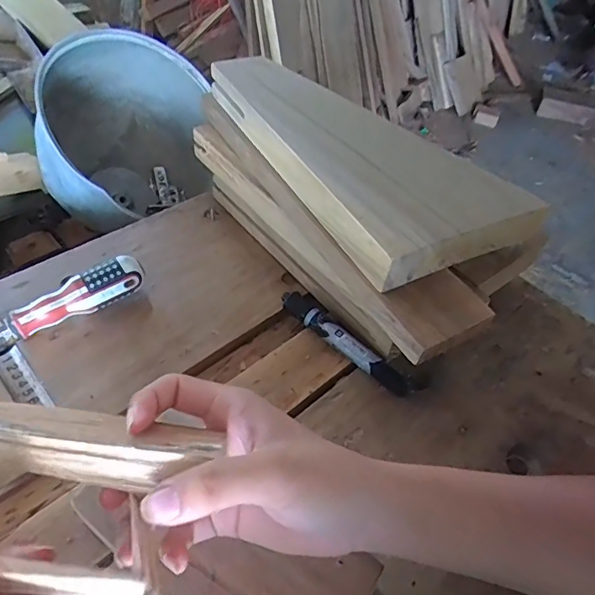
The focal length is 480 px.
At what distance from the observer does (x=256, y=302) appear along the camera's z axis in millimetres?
456

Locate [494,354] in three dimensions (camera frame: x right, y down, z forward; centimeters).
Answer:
(17.7, 5.1, 43.3)

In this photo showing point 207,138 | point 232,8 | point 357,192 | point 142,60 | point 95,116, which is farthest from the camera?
point 232,8

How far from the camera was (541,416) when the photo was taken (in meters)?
0.394

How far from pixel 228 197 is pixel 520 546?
0.409m

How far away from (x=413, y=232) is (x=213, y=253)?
0.229 meters

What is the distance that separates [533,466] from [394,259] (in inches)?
7.78

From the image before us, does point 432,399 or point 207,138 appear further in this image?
point 207,138

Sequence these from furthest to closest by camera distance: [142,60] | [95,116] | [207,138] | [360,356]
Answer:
[95,116]
[142,60]
[207,138]
[360,356]

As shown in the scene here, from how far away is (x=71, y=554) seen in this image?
0.967 ft

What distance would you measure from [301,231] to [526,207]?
181 mm

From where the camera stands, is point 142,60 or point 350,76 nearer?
point 142,60

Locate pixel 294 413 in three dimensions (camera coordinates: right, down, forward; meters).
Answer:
(-0.002, 0.093, 0.384)

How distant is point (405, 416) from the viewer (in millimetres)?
384

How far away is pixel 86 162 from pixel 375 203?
49.2 cm

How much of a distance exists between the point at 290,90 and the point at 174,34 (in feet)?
7.782

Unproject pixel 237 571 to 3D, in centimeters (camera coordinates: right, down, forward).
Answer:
(-3.4, 15.5, 27.3)

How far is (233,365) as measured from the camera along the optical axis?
0.428 meters

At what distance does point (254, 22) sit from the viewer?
7.347ft

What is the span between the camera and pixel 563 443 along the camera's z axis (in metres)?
0.381

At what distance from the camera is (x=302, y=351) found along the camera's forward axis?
0.422 meters

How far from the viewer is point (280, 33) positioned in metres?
2.307

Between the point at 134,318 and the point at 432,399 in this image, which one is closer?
the point at 432,399
